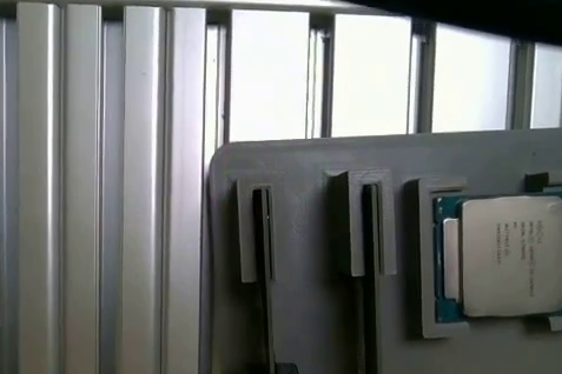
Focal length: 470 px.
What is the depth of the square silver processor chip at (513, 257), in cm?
16.6
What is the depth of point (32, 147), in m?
0.177
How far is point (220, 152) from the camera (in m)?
0.173
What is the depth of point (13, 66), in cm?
17.6
